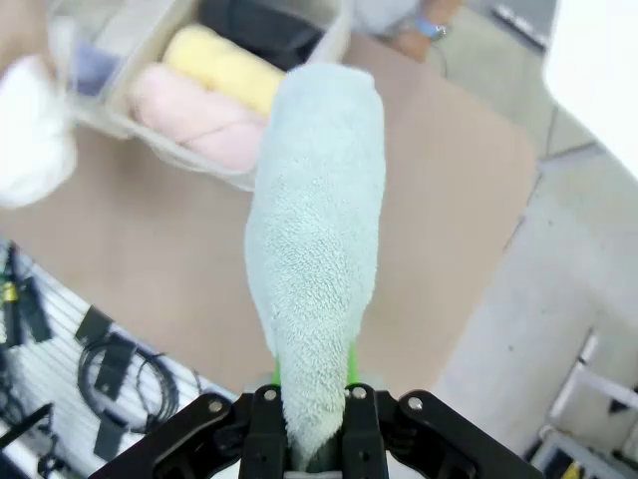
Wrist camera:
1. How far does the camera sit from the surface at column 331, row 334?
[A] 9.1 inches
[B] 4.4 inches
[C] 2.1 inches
[B] 4.4 inches
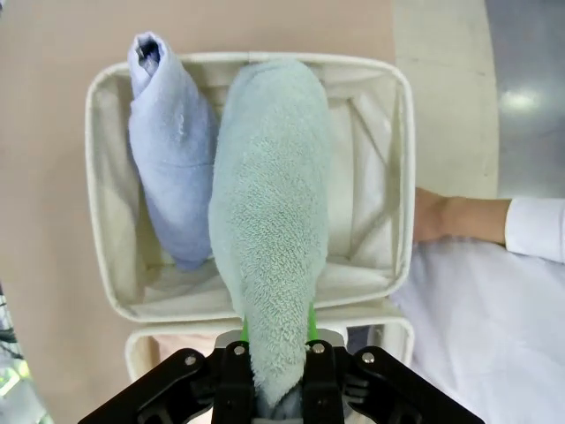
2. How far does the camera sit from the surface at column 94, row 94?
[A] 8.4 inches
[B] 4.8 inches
[A] 8.4 inches
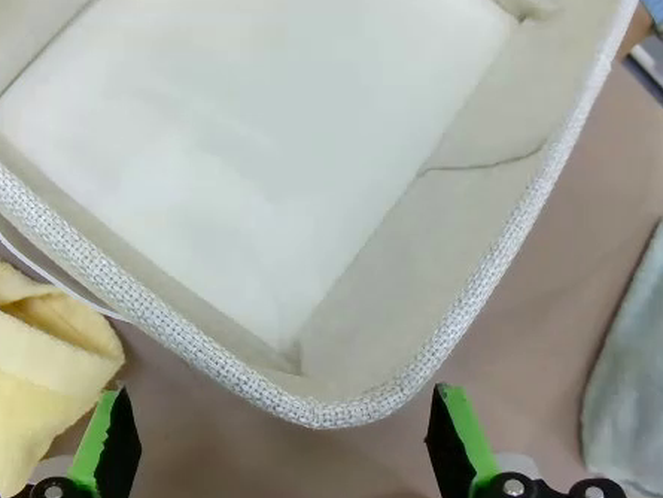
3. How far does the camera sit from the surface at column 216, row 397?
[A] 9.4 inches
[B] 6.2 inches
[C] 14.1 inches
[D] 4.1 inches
[A] 9.4 inches
